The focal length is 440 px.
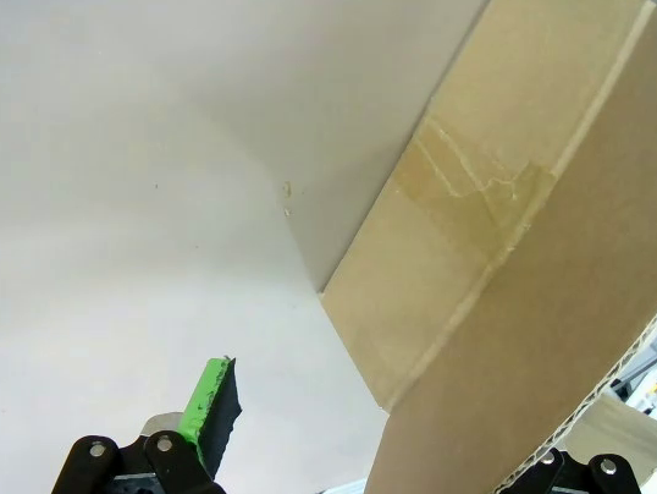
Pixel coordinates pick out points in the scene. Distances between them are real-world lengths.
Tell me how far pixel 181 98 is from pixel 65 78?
57 millimetres

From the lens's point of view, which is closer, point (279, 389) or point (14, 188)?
point (14, 188)

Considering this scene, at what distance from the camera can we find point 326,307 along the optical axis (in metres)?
0.29

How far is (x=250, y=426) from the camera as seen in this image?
1.164 ft

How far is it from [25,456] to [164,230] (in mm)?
248

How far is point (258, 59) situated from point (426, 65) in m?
0.10

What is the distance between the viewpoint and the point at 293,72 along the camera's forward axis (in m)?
0.21

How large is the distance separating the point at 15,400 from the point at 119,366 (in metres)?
0.09

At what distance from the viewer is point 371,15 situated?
0.21 m

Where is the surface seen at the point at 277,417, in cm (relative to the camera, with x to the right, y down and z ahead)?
(-4.4, 14.7, 36.2)

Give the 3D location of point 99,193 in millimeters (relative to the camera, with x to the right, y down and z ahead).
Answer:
(-116, -28, 203)

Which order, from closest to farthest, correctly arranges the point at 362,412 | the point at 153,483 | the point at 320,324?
1. the point at 153,483
2. the point at 320,324
3. the point at 362,412

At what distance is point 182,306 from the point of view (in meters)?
0.26

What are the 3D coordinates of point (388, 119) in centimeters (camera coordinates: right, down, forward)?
(3.4, -7.3, 24.4)

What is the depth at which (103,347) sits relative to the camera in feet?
0.83

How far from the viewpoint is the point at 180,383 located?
0.30 meters

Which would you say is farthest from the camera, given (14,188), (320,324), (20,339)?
(320,324)

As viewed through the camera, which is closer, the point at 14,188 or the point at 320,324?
the point at 14,188

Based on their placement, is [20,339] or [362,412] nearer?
[20,339]

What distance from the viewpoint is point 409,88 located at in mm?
238

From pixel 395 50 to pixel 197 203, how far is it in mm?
134

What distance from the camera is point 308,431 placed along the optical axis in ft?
1.28

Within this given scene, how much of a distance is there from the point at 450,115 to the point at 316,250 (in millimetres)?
115
